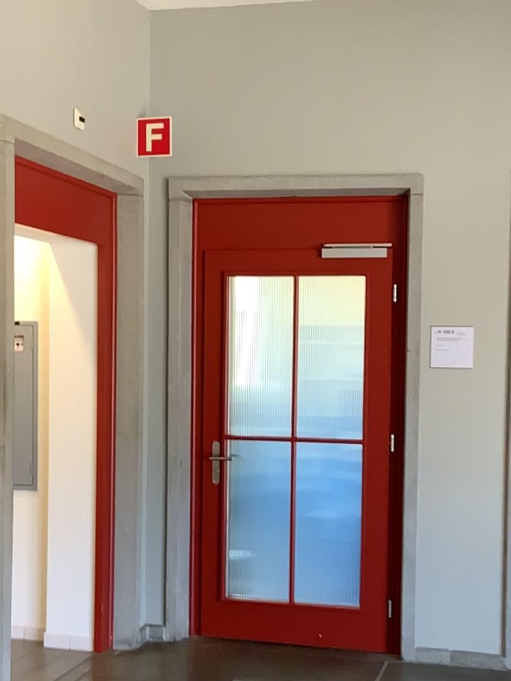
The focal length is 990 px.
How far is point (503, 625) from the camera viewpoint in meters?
4.82

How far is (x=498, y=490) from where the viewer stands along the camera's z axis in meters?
4.86

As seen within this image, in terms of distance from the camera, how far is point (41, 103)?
4271 mm

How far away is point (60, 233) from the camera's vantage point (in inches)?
184

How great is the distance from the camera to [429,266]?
4973 mm

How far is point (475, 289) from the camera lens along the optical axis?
4.92 meters
